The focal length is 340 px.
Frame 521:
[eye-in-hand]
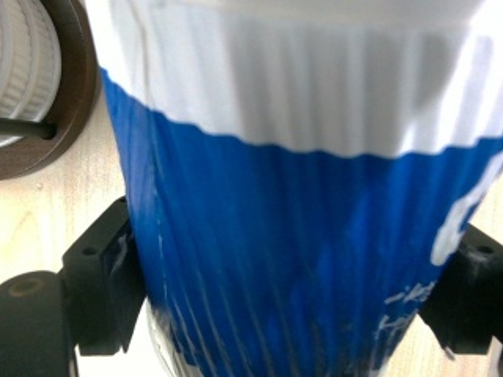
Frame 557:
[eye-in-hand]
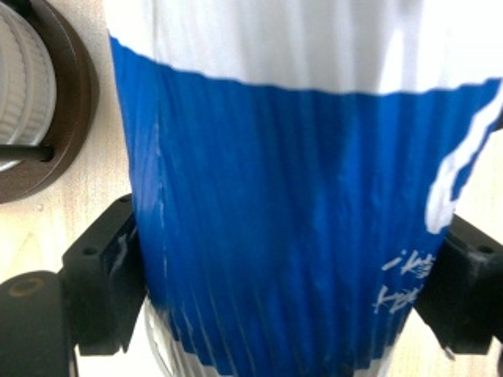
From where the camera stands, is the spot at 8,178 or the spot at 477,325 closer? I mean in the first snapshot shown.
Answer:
the spot at 477,325
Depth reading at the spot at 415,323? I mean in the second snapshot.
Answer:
about 6.7 inches
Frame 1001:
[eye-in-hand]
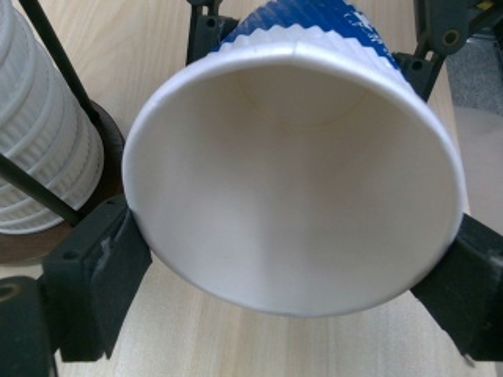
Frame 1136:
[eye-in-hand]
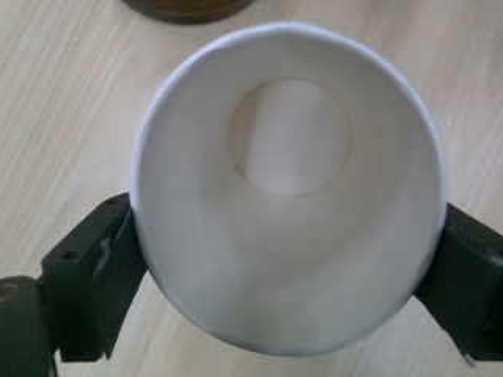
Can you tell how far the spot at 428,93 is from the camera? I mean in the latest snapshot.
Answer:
about 7.6 inches
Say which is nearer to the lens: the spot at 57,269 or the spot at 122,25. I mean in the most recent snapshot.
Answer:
the spot at 57,269
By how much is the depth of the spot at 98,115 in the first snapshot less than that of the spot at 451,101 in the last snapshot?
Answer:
1.4 inches
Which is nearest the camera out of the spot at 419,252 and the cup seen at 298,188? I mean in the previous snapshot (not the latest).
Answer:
the spot at 419,252
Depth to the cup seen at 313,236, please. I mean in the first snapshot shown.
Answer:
about 2.0 inches
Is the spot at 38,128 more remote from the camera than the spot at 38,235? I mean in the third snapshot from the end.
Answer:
no
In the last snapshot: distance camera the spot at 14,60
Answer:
about 6.9 inches
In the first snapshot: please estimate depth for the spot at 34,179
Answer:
about 6.3 inches
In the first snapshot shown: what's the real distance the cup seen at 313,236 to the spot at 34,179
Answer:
about 6.2 inches
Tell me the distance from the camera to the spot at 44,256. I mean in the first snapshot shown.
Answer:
about 6.5 inches
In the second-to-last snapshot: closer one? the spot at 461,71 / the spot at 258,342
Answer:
the spot at 258,342
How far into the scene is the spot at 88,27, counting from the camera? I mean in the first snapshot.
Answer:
about 5.8 inches
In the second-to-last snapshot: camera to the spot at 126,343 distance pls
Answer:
about 6.5 inches
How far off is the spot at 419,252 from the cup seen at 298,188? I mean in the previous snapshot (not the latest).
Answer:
about 1.8 inches
